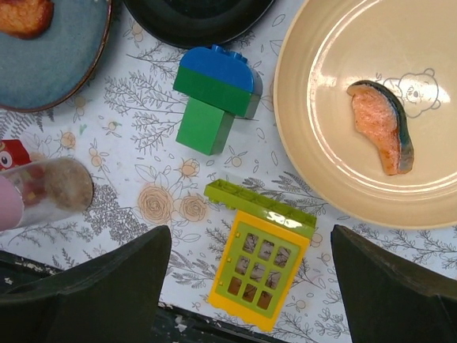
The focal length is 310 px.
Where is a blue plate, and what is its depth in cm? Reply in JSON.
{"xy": [44, 69], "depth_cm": 29.6}
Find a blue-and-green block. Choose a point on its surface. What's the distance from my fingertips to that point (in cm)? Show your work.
Where the fingertips would meet: at (250, 233), depth ≈ 14.9 cm
Blue-and-green block: at (206, 124), depth ≈ 24.7 cm
Ahead = object depth - fingertip depth = 24.7 - 14.9 = 9.8 cm
Right of the fingertips ≈ -3.6 cm
Down from the fingertips ≈ -7.4 cm
Distance = √(ahead² + right² + down²) = √(9.8² + (-3.6)² + (-7.4)²) = 12.8 cm
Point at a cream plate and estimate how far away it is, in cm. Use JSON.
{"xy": [436, 51], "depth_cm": 22.3}
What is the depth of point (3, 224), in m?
0.246
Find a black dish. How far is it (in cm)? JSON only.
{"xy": [186, 24], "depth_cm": 25.3}
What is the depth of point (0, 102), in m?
0.299
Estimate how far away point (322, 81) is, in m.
0.247
